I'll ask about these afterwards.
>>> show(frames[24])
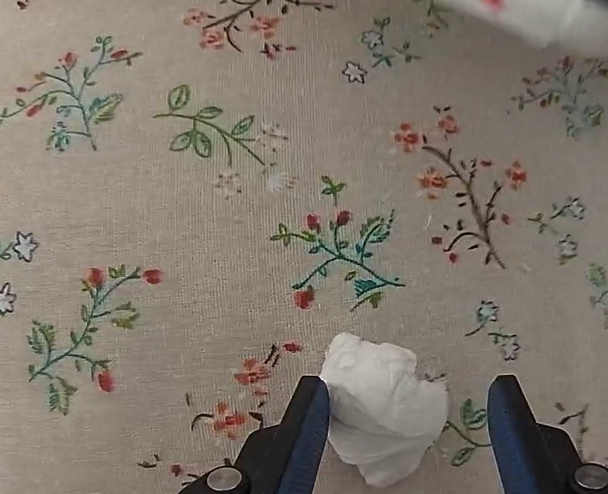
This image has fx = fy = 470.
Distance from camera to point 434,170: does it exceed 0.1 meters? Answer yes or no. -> Yes
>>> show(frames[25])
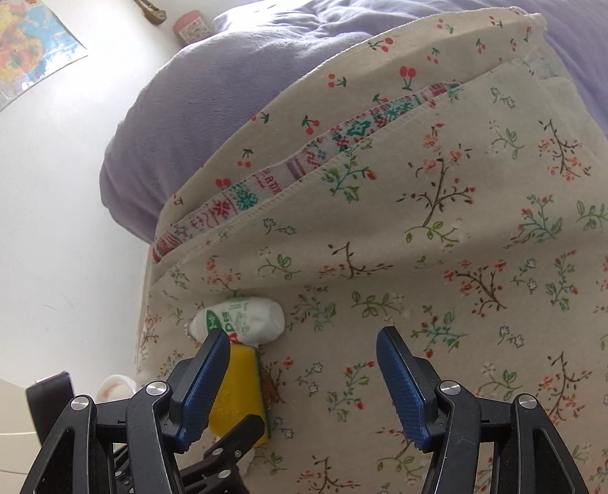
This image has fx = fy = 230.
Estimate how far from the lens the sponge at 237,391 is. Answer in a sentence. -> The sponge at 237,391 is at a depth of 0.182 meters.
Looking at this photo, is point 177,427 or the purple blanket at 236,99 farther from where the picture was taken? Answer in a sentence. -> Of the pair point 177,427 and the purple blanket at 236,99, the one farther out is the purple blanket at 236,99.
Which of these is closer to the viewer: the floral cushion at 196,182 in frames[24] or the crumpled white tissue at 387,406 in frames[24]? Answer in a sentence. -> When the floral cushion at 196,182 in frames[24] and the crumpled white tissue at 387,406 in frames[24] are compared by distance to the camera, the closer is the crumpled white tissue.
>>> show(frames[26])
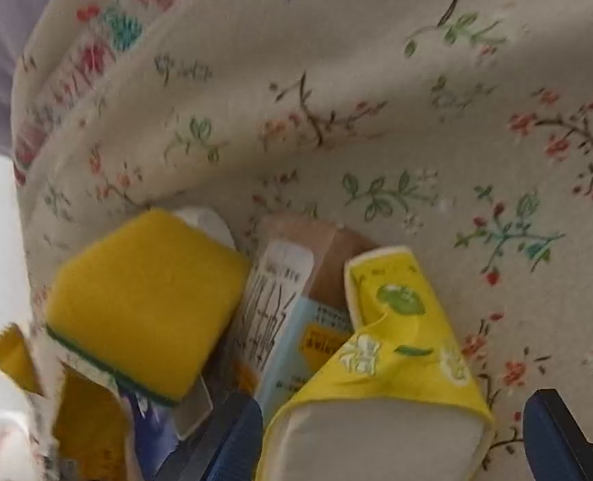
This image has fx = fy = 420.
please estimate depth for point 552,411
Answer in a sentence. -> The picture puts point 552,411 at a depth of 0.084 meters.
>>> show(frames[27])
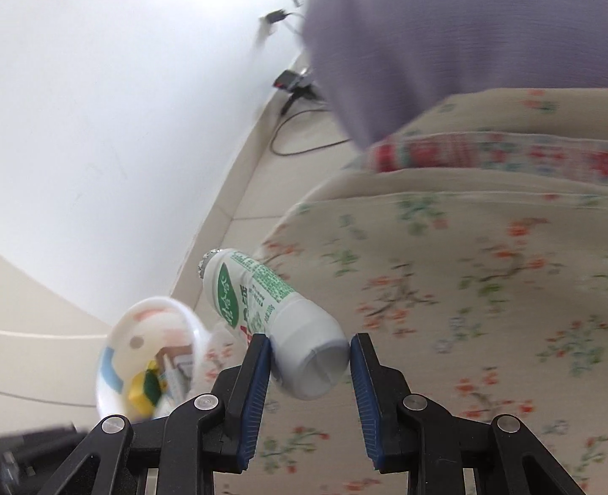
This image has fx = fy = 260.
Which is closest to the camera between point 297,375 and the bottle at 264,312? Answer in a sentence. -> The nearer to the camera, of point 297,375 and the bottle at 264,312, is point 297,375.
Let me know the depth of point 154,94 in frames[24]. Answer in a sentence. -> Point 154,94 in frames[24] is at a depth of 0.153 meters.
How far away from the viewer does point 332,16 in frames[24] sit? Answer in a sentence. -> The distance between the lens and point 332,16 in frames[24] is 0.167 meters.
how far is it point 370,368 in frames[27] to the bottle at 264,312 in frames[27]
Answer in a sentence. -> Going straight from point 370,368 in frames[27] to the bottle at 264,312 in frames[27] covers 0.055 meters.
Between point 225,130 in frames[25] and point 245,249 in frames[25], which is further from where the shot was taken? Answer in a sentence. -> For point 245,249 in frames[25] versus point 225,130 in frames[25], the deeper object is point 245,249 in frames[25].
